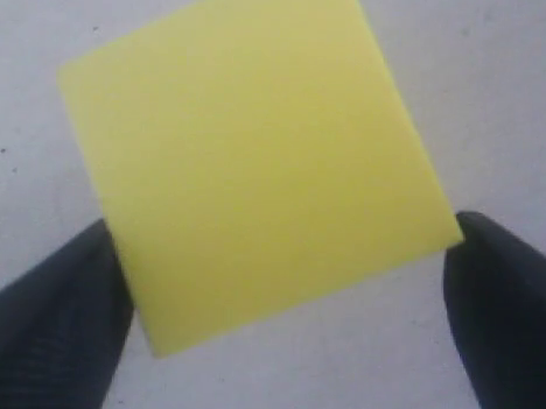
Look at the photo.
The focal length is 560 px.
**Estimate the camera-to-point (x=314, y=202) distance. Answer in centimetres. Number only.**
10.5

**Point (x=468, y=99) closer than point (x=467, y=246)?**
no

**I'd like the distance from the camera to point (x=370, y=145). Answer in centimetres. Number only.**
10.3

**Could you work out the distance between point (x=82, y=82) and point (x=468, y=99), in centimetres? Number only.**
10.1

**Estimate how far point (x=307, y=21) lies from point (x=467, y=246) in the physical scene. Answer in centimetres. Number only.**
5.4

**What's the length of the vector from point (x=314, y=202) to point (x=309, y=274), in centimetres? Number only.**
1.3

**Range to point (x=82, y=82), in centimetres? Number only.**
11.3

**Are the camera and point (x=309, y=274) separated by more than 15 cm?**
no

